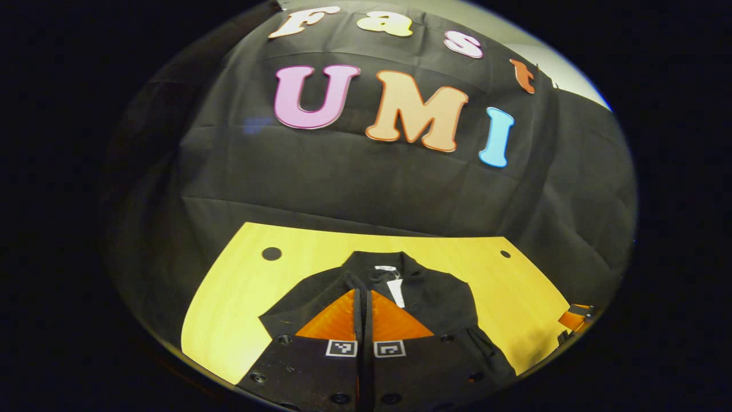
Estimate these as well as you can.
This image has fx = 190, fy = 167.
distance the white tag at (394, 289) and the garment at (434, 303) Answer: 8.8 cm.
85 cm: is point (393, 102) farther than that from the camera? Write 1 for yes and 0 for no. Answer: 0
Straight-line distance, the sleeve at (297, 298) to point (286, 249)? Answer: 15.8 cm.
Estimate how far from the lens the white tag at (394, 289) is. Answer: 32.4 cm.
